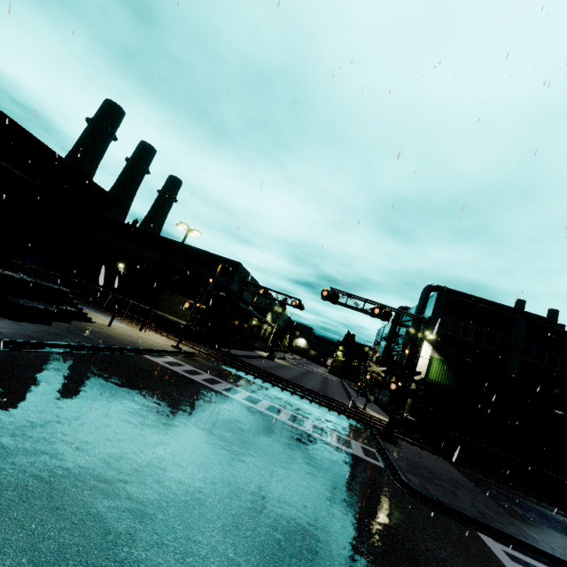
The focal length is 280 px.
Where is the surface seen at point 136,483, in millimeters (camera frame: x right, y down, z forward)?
(-3045, 4148, 5887)

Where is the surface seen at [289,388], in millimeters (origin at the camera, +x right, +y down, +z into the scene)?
(513, 9345, 25234)

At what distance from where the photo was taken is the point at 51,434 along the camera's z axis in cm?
637

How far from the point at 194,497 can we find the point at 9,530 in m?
3.14

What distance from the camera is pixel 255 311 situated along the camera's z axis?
1986 inches

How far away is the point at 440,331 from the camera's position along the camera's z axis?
101 ft

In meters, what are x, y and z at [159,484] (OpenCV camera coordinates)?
(-2.68, 4.35, 6.14)

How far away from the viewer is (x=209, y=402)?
13109 mm

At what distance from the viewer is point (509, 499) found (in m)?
17.2

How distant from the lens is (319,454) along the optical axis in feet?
39.1

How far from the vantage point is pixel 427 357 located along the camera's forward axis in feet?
98.8

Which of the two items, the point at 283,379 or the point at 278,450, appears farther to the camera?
the point at 283,379

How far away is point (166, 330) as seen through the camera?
30641mm

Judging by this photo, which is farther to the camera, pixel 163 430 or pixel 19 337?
pixel 19 337

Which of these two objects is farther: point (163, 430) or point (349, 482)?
point (349, 482)

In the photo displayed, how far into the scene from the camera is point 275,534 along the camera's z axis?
5984 millimetres

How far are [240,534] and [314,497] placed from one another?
11.1 feet

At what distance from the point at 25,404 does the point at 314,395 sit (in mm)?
23203

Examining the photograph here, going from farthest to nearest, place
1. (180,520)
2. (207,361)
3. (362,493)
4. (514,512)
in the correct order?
1. (207,361)
2. (514,512)
3. (362,493)
4. (180,520)

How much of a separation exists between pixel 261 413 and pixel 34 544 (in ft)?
37.9

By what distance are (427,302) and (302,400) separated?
1939cm

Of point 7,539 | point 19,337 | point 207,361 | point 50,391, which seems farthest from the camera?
point 207,361

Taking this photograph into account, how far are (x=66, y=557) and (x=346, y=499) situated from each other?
7.67 m
